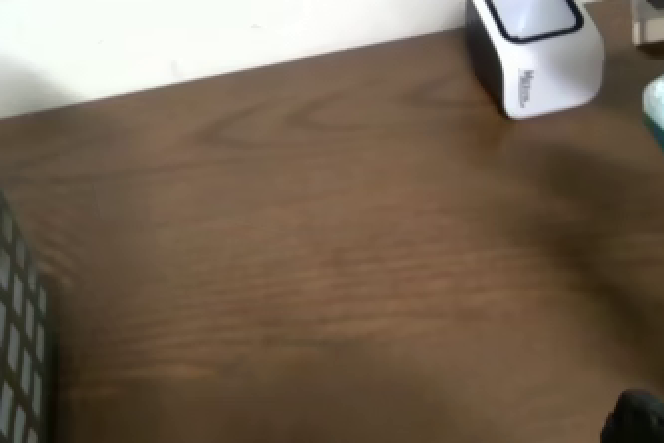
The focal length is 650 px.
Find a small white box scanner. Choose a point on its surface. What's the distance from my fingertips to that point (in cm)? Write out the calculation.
Where the fingertips would meet: at (281, 425), depth ≈ 9.5 cm
Small white box scanner: at (533, 38), depth ≈ 53.3 cm
Forward = object depth - fingertip depth = 53.3 - 9.5 = 43.8 cm
Right of the fingertips ≈ 20.3 cm
Down from the fingertips ≈ -16.4 cm
Total distance = √(forward² + right² + down²) = √(43.8² + 20.3² + (-16.4)²) = 51.0 cm
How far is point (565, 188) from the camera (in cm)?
49.7
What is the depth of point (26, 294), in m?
0.390
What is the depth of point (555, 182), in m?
0.502
